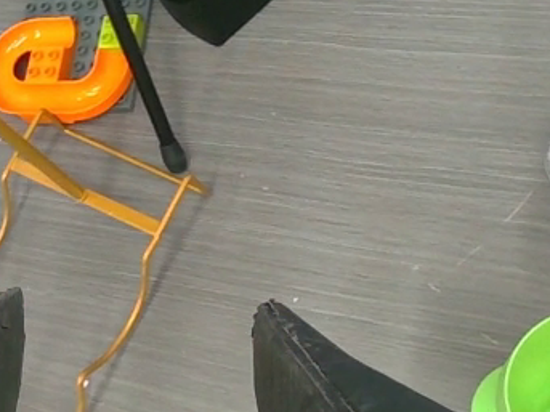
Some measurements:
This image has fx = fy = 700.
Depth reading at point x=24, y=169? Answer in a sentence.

In camera coordinates, point x=24, y=169 has a depth of 0.542 m.

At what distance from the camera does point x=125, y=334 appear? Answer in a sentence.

Point x=125, y=334 is at a depth of 0.523 m.

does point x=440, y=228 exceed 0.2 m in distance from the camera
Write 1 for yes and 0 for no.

1

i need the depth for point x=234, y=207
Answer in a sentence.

In camera coordinates, point x=234, y=207 has a depth of 0.550 m.

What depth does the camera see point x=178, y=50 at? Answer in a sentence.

The photo places point x=178, y=50 at a depth of 0.607 m.

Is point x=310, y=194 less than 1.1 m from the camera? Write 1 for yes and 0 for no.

1

